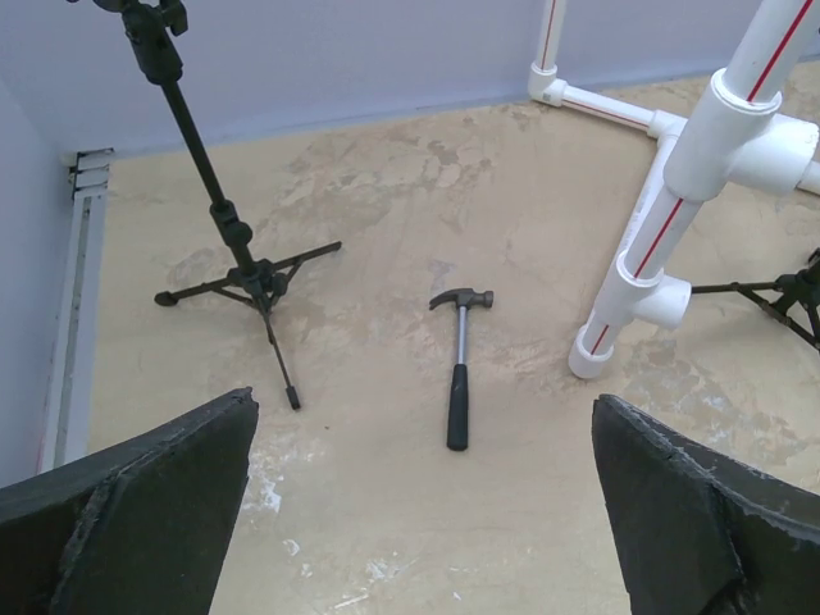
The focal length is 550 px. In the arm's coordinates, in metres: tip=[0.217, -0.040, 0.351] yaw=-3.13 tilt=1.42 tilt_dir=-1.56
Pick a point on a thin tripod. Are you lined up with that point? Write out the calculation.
Thin tripod: at (259, 276)
Going straight down, the gripper lands at: (431, 580)
Gap right in the image ~ -0.158 m
Gap up in the image ~ 0.234 m
Image right, in the arm's axes = (cos(yaw), sin(yaw)) = (cos(-3.13), sin(-3.13)) = (-1.000, -0.012)
Image up, in the arm's axes = (-sin(yaw), cos(yaw)) = (0.012, -1.000)
Move = gap right * image right + gap up * image up = -0.158 * (-1.000, -0.012) + 0.234 * (0.012, -1.000) = (0.161, -0.232) m
Target = tip + move = (0.217, -0.040) + (0.161, -0.232) = (0.378, -0.272) m
Distance to move = sqrt(0.161**2 + (-0.232)**2) = 0.282 m
Lined up (within 0.02 m)? 0.282 >= 0.02, so no
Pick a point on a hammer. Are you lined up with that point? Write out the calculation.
Hammer: at (467, 297)
Going straight down, the gripper lands at: (431, 580)
Gap right in the image ~ 0.030 m
Gap up in the image ~ 0.259 m
Image right, in the arm's axes = (cos(yaw), sin(yaw)) = (cos(-3.13), sin(-3.13)) = (-1.000, -0.012)
Image up, in the arm's axes = (-sin(yaw), cos(yaw)) = (0.012, -1.000)
Move = gap right * image right + gap up * image up = 0.030 * (-1.000, -0.012) + 0.259 * (0.012, -1.000) = (-0.027, -0.259) m
Target = tip + move = (0.217, -0.040) + (-0.027, -0.259) = (0.190, -0.299) m
Distance to move = sqrt((-0.027)**2 + (-0.259)**2) = 0.260 m
Lined up (within 0.02 m)? 0.260 >= 0.02, so no
